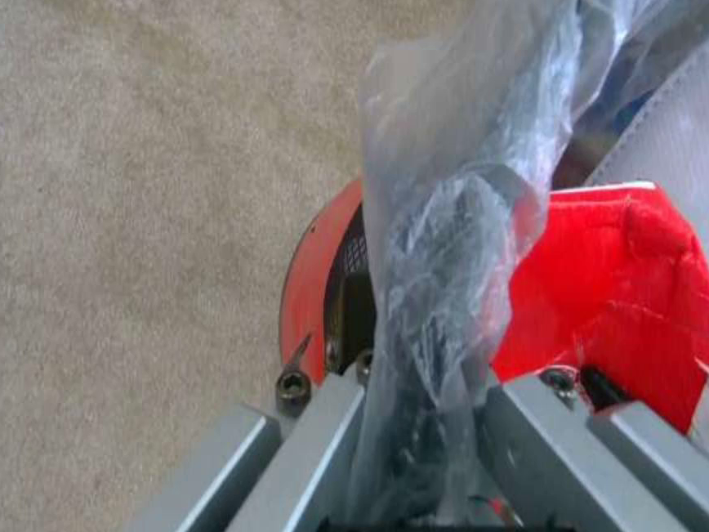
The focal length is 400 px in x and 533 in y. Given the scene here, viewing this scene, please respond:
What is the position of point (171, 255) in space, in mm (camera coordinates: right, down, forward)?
(-196, -9, 430)

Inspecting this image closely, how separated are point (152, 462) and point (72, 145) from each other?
258mm

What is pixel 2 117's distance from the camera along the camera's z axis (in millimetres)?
393

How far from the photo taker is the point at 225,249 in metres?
0.46

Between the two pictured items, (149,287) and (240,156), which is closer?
(149,287)

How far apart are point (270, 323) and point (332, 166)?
19.0cm

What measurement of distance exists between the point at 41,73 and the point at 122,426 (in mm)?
292

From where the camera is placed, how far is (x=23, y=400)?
348 mm

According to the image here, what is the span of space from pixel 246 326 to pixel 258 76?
0.26m

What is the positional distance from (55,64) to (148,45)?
0.10 meters

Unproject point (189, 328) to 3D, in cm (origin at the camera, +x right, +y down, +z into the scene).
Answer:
(-17.3, 4.9, 42.0)

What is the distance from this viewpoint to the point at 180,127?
1.545 ft

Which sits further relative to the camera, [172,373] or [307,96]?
[307,96]

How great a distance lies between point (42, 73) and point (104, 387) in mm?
259

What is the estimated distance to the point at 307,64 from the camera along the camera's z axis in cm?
58.0

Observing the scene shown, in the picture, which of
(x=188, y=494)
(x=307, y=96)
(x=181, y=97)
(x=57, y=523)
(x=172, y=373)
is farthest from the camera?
(x=307, y=96)

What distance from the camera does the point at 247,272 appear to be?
461 millimetres

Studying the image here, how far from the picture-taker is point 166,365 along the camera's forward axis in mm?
402

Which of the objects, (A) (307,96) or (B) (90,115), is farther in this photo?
(A) (307,96)

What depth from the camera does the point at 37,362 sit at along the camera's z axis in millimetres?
358

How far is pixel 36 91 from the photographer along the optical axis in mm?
412

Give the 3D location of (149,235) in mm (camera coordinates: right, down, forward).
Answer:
(-219, -24, 425)

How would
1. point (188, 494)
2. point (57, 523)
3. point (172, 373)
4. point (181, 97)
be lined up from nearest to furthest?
point (188, 494) < point (57, 523) < point (172, 373) < point (181, 97)
